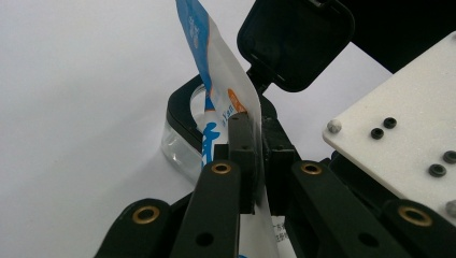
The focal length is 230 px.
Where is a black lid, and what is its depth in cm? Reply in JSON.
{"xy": [295, 34], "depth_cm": 17.3}
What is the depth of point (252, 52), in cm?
19.7
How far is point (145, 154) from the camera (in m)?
0.227
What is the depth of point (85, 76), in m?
0.246
